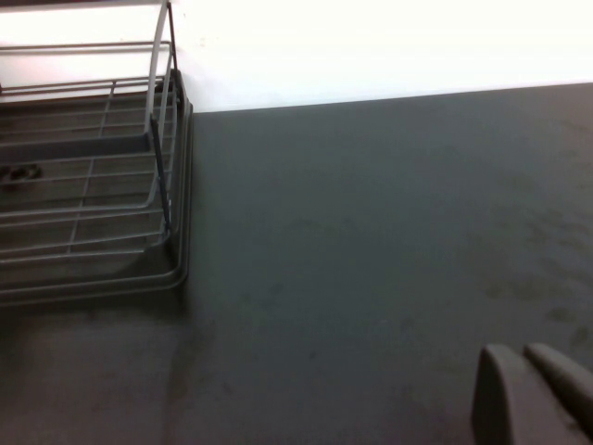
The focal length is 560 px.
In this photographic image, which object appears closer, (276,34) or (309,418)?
(309,418)

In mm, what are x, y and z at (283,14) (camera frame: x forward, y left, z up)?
(594, 11, 232)

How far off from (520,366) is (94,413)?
307mm

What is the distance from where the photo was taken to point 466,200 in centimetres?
49.5

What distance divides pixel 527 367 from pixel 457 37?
0.599 m

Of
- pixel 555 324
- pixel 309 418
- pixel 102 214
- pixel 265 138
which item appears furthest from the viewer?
pixel 265 138

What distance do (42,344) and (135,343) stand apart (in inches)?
2.48

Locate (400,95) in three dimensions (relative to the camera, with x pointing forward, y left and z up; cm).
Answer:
(66.9, -12.6, 16.5)

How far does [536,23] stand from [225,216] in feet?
1.383

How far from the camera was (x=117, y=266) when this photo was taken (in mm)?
432

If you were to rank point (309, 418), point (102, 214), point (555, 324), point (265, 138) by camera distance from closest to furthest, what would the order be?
point (309, 418) → point (555, 324) → point (102, 214) → point (265, 138)

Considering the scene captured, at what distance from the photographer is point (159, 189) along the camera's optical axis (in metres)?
0.425

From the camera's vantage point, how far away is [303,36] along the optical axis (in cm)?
61.1

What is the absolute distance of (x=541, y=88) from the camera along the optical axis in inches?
25.23

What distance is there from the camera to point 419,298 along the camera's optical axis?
41.4 centimetres

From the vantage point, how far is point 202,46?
60.4 centimetres

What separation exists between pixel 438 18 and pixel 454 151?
6.59 inches

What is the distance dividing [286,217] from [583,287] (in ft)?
0.771

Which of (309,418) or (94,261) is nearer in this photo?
(309,418)

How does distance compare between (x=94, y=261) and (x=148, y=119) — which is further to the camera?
(x=94, y=261)

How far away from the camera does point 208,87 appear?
2.082 feet

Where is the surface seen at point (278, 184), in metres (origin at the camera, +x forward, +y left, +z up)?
(0.516, 0.015, 0.047)

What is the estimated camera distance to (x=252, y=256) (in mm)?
448
